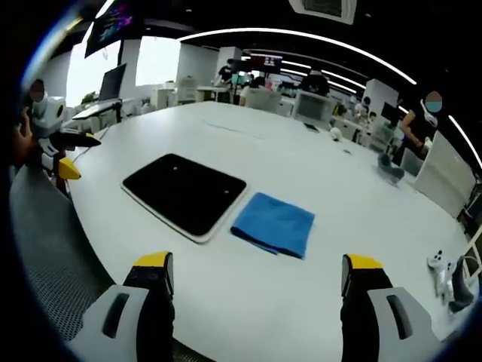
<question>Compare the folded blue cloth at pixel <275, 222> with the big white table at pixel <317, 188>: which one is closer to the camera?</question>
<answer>The folded blue cloth.</answer>
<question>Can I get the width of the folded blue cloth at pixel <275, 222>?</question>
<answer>Approx. 4.4 inches.</answer>
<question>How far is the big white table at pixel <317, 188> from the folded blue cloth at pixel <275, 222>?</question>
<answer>Approx. 6.8 inches.</answer>
